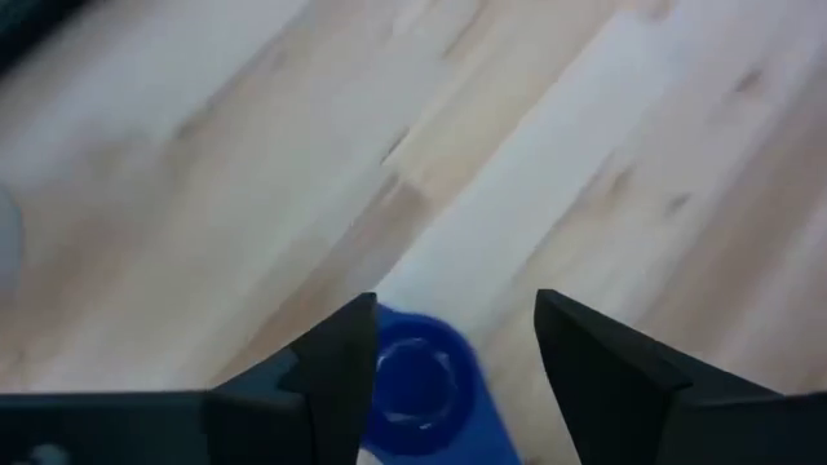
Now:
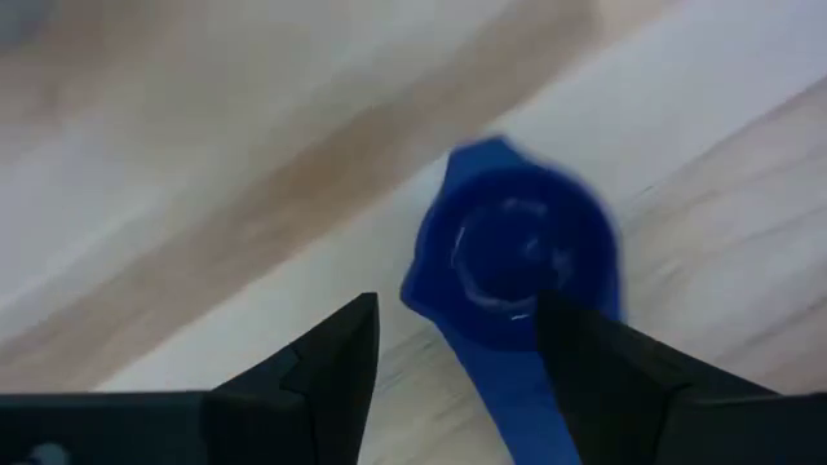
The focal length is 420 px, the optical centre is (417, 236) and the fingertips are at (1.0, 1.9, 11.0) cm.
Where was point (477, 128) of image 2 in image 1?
[372, 287]
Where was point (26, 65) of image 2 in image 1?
out of view
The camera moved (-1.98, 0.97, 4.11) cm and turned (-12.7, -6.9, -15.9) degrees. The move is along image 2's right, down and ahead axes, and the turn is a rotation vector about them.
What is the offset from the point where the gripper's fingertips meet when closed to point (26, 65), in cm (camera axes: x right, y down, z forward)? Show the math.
Match in image 1: out of view, so can't triangulate
Depth by eye ≈ 16.4 cm
Right of the camera ≈ -15.4 cm
Down from the camera ≈ -6.8 cm
From the fingertips = (right, down, depth) - fingertips = (-15.4, -6.8, 16.4) - (1.0, 1.9, 11.0) = (-16.4, -8.7, 5.4) cm
Between the fingers? no
